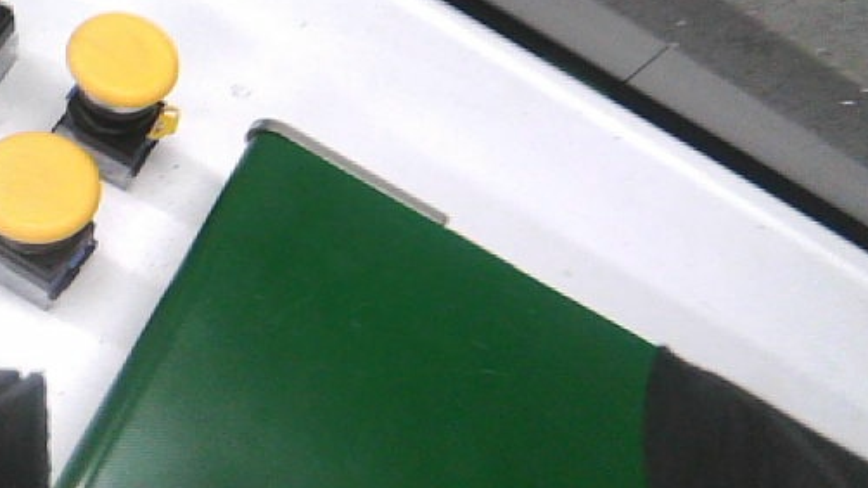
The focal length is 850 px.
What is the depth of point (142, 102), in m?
0.296
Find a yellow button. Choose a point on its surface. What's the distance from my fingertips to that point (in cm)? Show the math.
Where the fingertips would meet: at (346, 474), depth: about 11.6 cm
Yellow button: at (33, 180), depth: about 26.9 cm
Ahead = object depth - fingertip depth = 26.9 - 11.6 = 15.3 cm
Right of the fingertips: about -9.9 cm
Down from the fingertips: about -4.9 cm
Total distance = sqrt(ahead^2 + right^2 + down^2) = sqrt(15.3^2 + (-9.9)^2 + (-4.9)^2) = 18.9 cm
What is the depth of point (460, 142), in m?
0.423
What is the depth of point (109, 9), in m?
0.383
